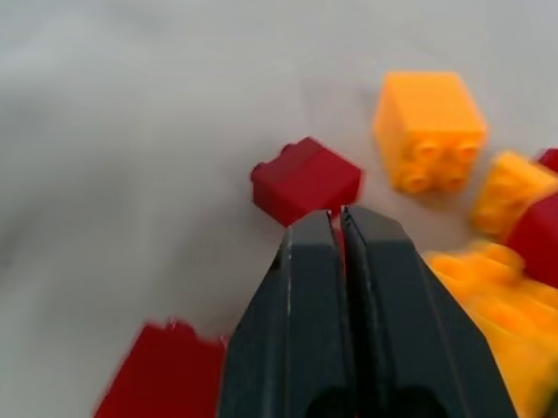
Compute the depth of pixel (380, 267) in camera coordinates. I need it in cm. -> 7.0 cm.
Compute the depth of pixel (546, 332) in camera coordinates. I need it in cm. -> 12.6 cm.
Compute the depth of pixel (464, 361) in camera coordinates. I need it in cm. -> 6.1 cm.
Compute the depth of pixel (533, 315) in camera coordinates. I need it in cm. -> 12.9 cm.
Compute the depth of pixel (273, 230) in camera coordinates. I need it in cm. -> 18.6 cm.
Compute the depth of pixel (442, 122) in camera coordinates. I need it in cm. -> 18.3 cm.
